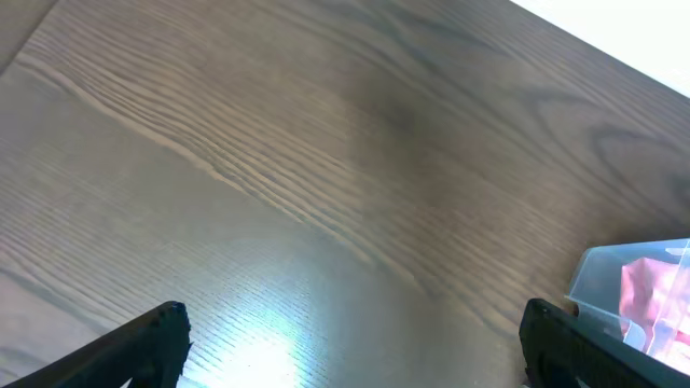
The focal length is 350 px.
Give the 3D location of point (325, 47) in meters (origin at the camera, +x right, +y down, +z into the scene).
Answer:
(-0.024, -0.167, 0.398)

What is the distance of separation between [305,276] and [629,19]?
1.466 feet

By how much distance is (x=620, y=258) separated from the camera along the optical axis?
35.8 cm

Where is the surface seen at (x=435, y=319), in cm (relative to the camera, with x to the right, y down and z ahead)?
(9.5, 13.3, 37.2)

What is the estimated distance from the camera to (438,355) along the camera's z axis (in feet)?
1.207

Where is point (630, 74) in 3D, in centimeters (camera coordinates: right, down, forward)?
(34.6, -14.6, 42.2)

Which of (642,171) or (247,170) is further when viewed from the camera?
(642,171)

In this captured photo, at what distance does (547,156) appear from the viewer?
0.402 meters

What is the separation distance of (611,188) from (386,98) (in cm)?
28.3

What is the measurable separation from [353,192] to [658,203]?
0.359 m

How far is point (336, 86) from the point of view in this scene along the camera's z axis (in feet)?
1.291

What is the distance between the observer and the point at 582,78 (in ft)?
1.367

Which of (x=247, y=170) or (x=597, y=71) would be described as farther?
(x=597, y=71)

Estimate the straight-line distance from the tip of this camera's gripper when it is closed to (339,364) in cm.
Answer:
30.0

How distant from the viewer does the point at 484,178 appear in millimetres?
394

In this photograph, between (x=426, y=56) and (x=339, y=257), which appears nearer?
(x=339, y=257)

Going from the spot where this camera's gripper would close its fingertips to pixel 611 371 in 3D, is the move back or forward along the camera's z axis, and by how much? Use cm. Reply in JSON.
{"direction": "back", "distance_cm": 3.4}

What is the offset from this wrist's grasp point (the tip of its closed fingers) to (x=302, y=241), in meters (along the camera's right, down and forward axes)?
(-0.045, 0.016, 0.275)

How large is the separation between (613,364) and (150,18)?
1.569 feet

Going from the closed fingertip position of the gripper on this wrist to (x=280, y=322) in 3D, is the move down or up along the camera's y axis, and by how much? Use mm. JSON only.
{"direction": "down", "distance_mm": 98}

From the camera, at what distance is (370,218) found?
37.9 centimetres

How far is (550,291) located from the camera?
1.261 ft

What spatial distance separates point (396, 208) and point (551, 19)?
0.301 meters

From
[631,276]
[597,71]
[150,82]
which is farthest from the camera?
[597,71]

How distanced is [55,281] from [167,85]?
23.1cm

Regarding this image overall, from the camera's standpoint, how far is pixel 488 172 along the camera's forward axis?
0.395 m

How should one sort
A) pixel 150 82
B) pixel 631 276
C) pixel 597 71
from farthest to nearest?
1. pixel 597 71
2. pixel 150 82
3. pixel 631 276
